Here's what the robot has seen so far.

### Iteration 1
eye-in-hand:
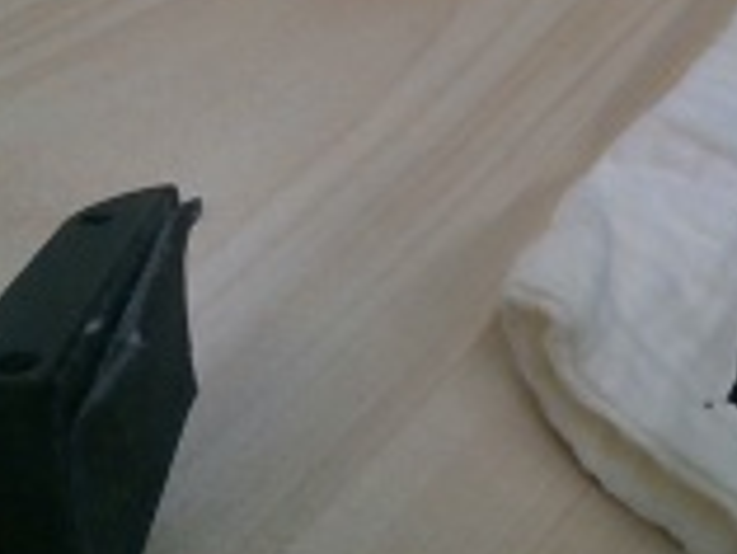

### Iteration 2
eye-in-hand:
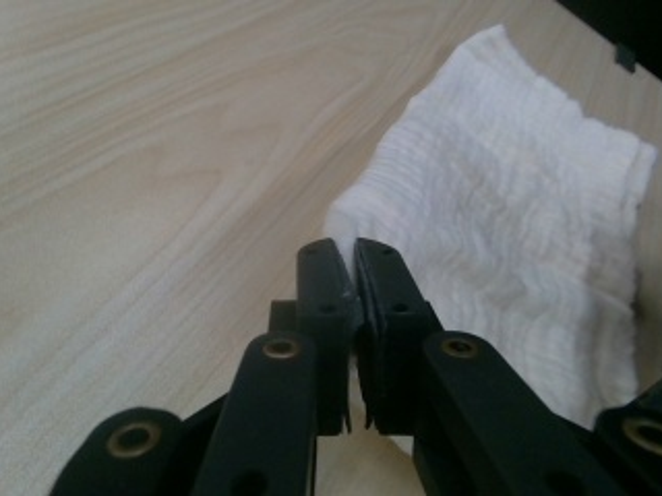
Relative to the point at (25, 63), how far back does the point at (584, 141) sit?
108mm
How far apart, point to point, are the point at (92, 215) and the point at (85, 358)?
46mm
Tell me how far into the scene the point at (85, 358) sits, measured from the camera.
117mm
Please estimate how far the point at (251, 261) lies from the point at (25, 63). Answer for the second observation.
111mm
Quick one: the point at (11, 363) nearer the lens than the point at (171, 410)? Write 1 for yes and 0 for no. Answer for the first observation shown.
1
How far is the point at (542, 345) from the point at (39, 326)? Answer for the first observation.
88mm
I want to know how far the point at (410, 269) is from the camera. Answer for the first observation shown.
157mm
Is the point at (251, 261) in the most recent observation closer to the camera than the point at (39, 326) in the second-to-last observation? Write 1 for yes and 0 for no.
0
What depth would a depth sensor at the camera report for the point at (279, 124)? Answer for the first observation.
162mm
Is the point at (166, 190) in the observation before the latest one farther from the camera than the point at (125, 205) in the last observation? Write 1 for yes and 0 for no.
0
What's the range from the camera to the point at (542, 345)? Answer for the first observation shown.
146mm
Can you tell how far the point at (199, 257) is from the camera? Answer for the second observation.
147mm
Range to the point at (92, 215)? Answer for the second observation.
138mm
